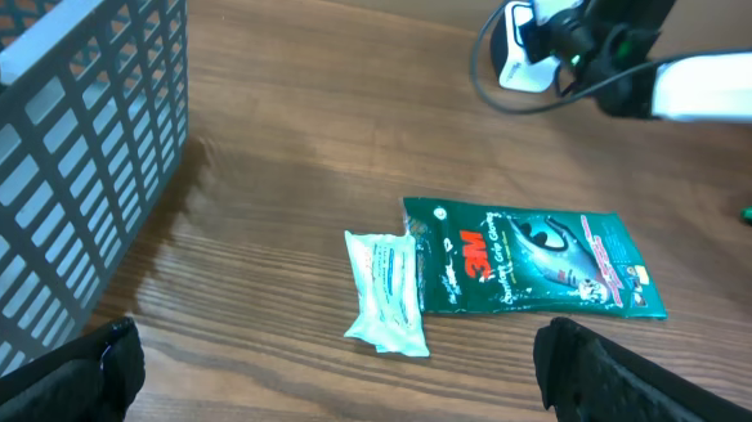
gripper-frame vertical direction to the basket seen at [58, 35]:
Up
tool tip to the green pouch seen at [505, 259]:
41.3 cm
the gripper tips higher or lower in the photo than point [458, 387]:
Higher
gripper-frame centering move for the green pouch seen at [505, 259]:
Right by 17.9 cm, down by 20.0 cm
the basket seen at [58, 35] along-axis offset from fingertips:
15.1 cm
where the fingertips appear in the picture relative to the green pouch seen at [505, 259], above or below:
Below
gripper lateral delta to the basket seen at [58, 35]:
Left by 14.4 cm
